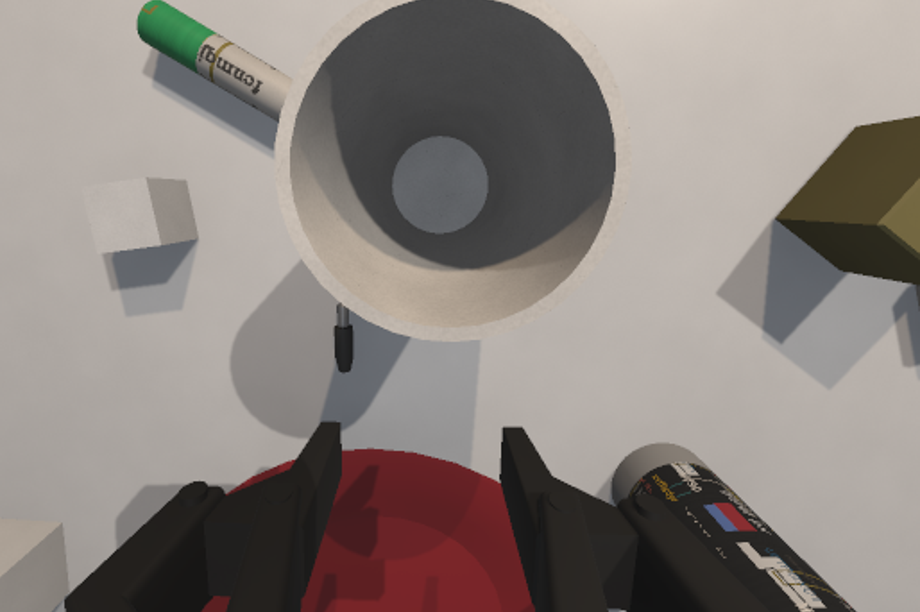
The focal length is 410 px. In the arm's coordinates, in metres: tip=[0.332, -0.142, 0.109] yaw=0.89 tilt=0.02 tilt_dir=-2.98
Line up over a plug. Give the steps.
Plug: pixel (344, 339)
Spot straight below the gripper: (426, 329)
Error right in the picture: about -0.037 m
Error up in the picture: about -0.003 m
Picture right, in the arm's axes = (cos(yaw), sin(yaw)) = (cos(0.89), sin(0.89)) = (0.629, 0.777)
Picture up, in the arm's axes = (-sin(yaw), cos(yaw)) = (-0.777, 0.629)
Move = error right * picture right + error up * picture up = -0.037 * (0.629, 0.777) + (-0.003) * (-0.777, 0.629) = (-0.021, -0.031) m
Target = tip + move = (0.332, -0.142) + (-0.021, -0.031) = (0.311, -0.173) m
Length of the move = sqrt((-0.021)^2 + (-0.031)^2) = 0.037 m
Lined up already (within 0.02 m)? 0.037 >= 0.02, so no
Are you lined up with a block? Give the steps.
Block: pixel (865, 203)
Spot straight below the gripper: (426, 329)
Error right in the picture: about 0.156 m
Error up in the picture: about 0.062 m
Picture right, in the arm's axes = (cos(yaw), sin(yaw)) = (cos(0.89), sin(0.89)) = (0.629, 0.777)
Picture up, in the arm's axes = (-sin(yaw), cos(yaw)) = (-0.777, 0.629)
Move = error right * picture right + error up * picture up = 0.156 * (0.629, 0.777) + 0.062 * (-0.777, 0.629) = (0.050, 0.160) m
Target = tip + move = (0.332, -0.142) + (0.050, 0.160) = (0.382, 0.018) m
Length of the move = sqrt(0.050^2 + 0.160^2) = 0.168 m
Lined up (within 0.02 m)? 0.168 >= 0.02, so no
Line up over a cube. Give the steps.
Cube: pixel (138, 213)
Spot straight below the gripper: (426, 329)
Error right in the picture: about -0.115 m
Error up in the picture: about 0.053 m
Picture right, in the arm's axes = (cos(yaw), sin(yaw)) = (cos(0.89), sin(0.89)) = (0.629, 0.777)
Picture up, in the arm's axes = (-sin(yaw), cos(yaw)) = (-0.777, 0.629)
Move = error right * picture right + error up * picture up = -0.115 * (0.629, 0.777) + 0.053 * (-0.777, 0.629) = (-0.114, -0.056) m
Target = tip + move = (0.332, -0.142) + (-0.114, -0.056) = (0.218, -0.198) m
Length of the move = sqrt((-0.114)^2 + (-0.056)^2) = 0.127 m
Lined up already (within 0.02 m)? 0.127 >= 0.02, so no
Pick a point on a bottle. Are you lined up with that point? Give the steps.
Bottle: pixel (777, 577)
Spot straight below the gripper: (426, 329)
Error right in the picture: about 0.112 m
Error up in the picture: about -0.054 m
Picture right, in the arm's axes = (cos(yaw), sin(yaw)) = (cos(0.89), sin(0.89)) = (0.629, 0.777)
Picture up, in the arm's axes = (-sin(yaw), cos(yaw)) = (-0.777, 0.629)
Move = error right * picture right + error up * picture up = 0.112 * (0.629, 0.777) + (-0.054) * (-0.777, 0.629) = (0.112, 0.053) m
Target = tip + move = (0.332, -0.142) + (0.112, 0.053) = (0.444, -0.089) m
Length of the move = sqrt(0.112^2 + 0.053^2) = 0.124 m
Lined up (within 0.02 m)? 0.124 >= 0.02, so no
